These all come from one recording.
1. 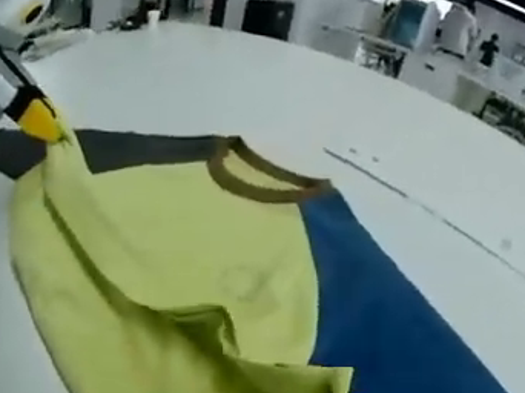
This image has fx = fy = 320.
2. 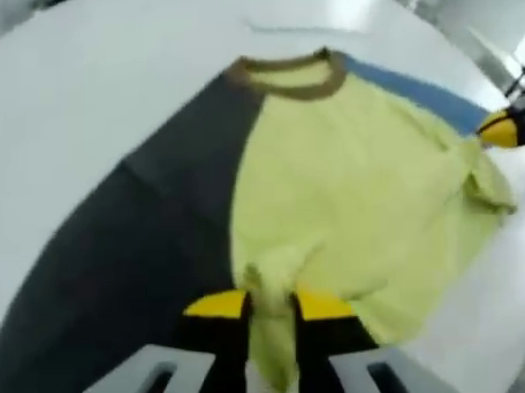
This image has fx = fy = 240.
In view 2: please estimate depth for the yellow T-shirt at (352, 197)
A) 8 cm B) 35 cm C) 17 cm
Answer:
C
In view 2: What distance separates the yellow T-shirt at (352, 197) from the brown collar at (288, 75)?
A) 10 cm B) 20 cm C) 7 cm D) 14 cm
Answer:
D
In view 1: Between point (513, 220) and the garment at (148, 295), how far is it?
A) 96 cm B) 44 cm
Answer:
B
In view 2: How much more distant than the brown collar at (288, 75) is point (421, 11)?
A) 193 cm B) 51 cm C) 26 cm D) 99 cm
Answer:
A
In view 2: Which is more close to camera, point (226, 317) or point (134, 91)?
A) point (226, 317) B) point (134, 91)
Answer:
A
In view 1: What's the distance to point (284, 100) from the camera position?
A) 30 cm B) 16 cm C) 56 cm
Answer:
C
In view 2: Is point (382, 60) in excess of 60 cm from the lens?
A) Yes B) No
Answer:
B
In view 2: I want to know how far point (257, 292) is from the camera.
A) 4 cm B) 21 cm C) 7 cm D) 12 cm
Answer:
D
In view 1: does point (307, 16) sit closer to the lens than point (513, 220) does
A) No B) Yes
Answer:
A
